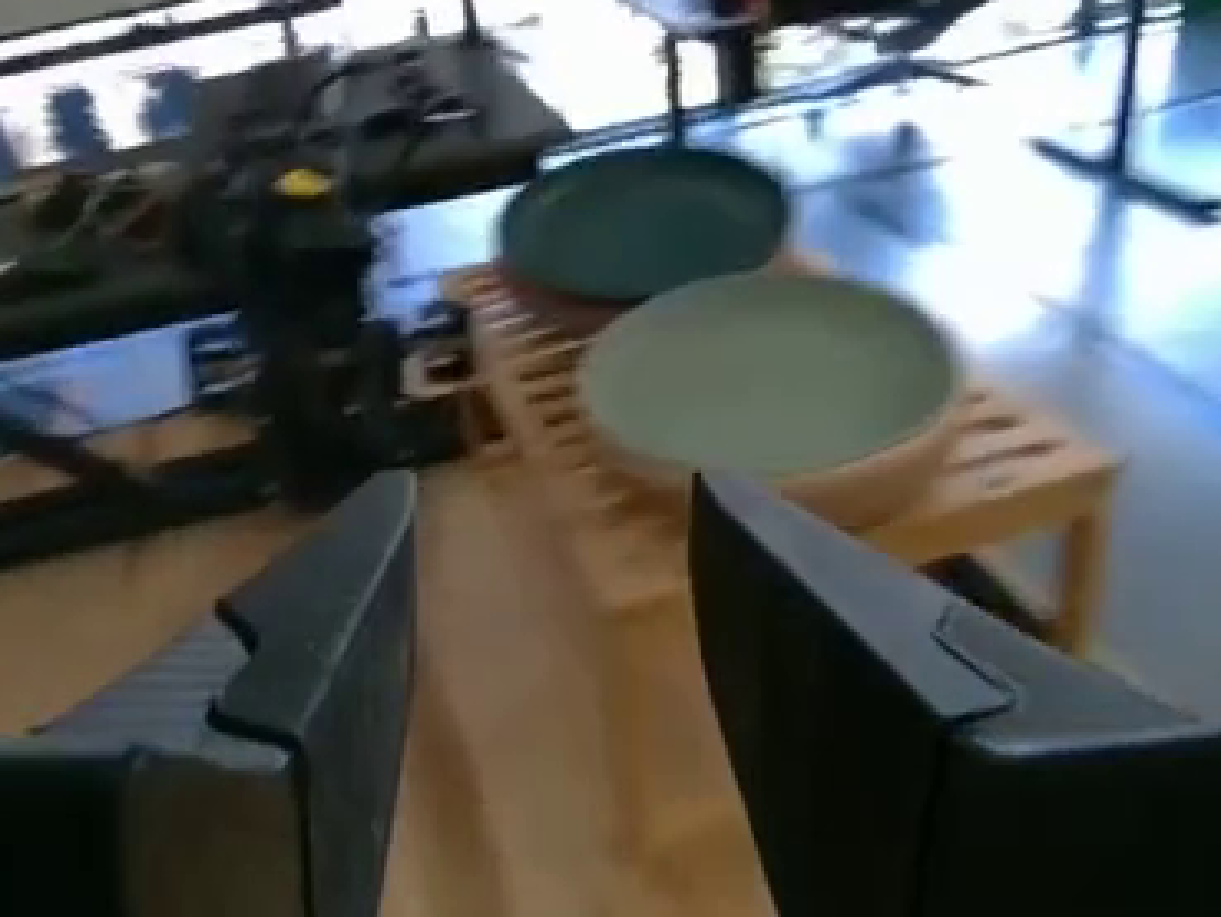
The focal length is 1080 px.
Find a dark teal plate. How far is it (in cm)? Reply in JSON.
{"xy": [640, 223], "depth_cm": 72.9}
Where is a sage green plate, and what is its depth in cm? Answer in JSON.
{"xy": [762, 375], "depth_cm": 57.2}
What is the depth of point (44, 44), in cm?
338.5
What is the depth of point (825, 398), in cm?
54.4
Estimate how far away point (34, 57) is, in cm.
339.6
